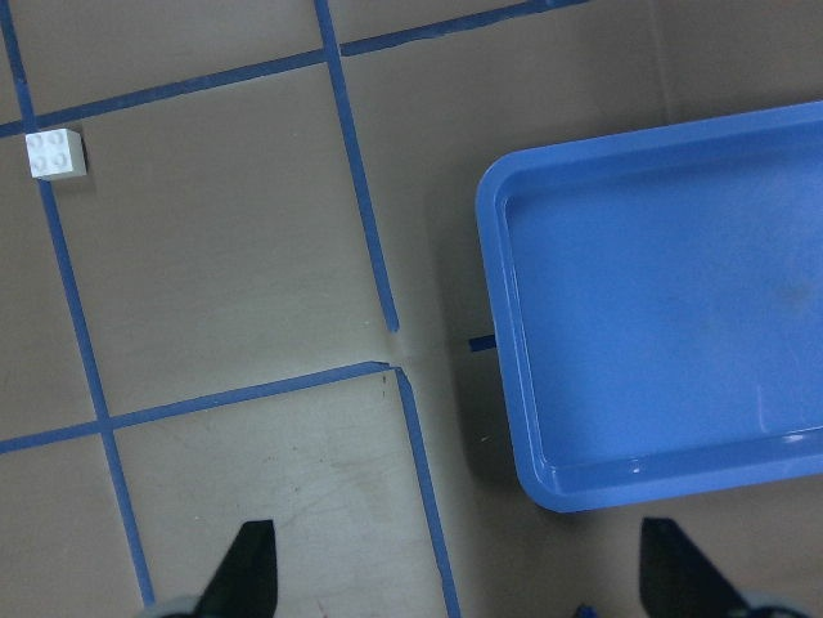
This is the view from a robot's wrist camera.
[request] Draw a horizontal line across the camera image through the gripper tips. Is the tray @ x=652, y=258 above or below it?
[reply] above
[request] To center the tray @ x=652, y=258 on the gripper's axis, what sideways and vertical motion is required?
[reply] 0.170m right and 0.066m up
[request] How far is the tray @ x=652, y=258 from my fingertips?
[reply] 0.355m
